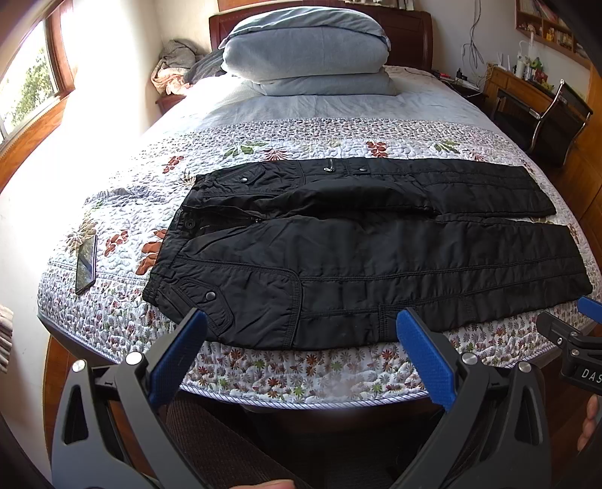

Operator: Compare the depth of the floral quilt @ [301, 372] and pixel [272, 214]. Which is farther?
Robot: pixel [272, 214]
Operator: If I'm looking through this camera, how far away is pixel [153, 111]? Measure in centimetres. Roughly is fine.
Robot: 134 cm
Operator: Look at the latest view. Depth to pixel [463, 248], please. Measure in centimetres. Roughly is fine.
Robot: 31 cm
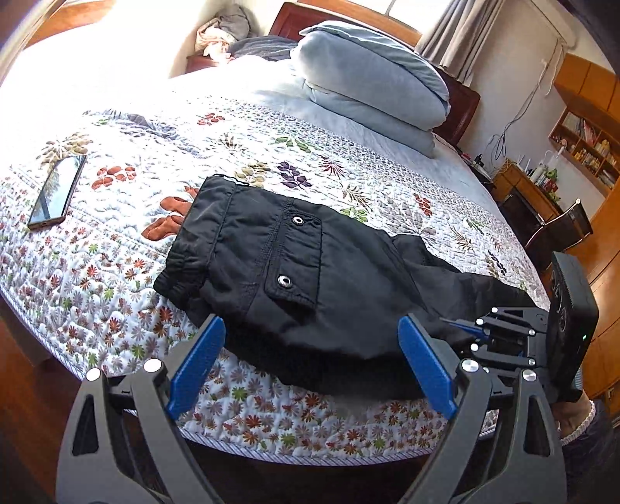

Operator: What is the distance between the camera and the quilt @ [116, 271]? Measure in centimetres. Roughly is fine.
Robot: 17 cm
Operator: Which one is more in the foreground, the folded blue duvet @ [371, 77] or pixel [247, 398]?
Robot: pixel [247, 398]
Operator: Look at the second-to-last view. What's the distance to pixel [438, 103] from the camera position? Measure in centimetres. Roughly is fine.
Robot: 75 cm
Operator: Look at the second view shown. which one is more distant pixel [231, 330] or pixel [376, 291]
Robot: pixel [376, 291]
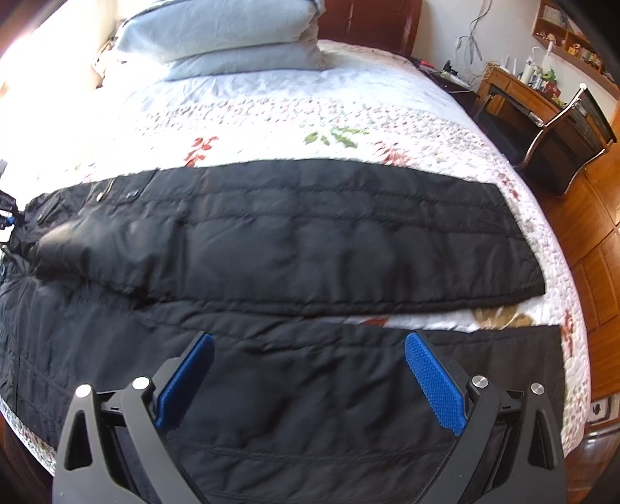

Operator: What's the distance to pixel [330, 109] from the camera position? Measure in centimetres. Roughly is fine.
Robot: 40 cm
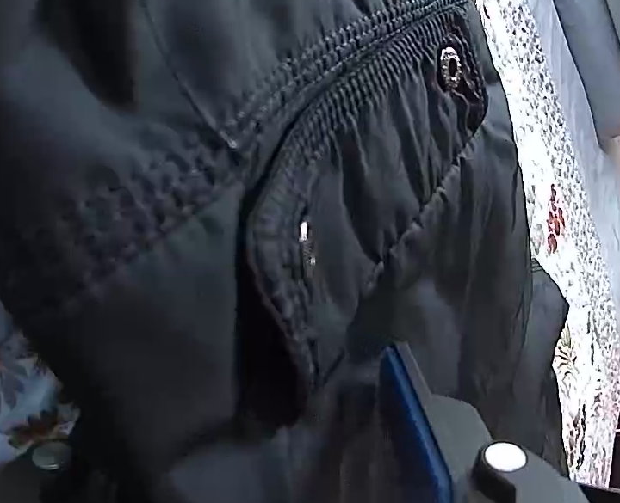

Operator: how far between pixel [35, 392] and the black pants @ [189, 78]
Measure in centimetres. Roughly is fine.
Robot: 7 cm
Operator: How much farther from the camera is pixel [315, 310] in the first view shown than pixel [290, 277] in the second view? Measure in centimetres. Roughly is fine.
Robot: 9 cm
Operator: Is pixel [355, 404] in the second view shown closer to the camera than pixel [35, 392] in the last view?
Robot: no
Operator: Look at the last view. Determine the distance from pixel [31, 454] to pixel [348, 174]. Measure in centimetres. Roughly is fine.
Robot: 7 cm
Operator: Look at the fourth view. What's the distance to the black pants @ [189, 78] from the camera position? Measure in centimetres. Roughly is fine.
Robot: 6 cm
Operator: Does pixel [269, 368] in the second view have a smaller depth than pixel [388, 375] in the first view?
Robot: yes
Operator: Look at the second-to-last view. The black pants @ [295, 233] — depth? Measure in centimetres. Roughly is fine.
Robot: 21 cm
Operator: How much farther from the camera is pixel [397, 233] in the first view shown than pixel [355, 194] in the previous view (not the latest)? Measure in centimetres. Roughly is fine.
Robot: 10 cm
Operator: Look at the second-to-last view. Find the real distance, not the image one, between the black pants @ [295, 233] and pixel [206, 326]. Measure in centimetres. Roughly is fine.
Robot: 11 cm
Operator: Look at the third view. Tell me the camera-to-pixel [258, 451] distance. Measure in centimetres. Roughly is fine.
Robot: 13 cm
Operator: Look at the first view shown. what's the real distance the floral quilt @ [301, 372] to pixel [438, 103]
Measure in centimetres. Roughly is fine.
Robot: 112 cm
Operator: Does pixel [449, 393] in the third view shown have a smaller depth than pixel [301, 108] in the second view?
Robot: yes
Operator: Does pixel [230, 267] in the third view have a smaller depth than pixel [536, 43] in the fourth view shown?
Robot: yes
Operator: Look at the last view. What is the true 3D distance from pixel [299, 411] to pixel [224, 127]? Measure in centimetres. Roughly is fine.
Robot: 5 cm
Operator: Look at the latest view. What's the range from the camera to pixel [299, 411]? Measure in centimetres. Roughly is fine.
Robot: 9 cm
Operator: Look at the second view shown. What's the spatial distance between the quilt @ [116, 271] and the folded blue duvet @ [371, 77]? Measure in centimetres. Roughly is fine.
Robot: 96 cm
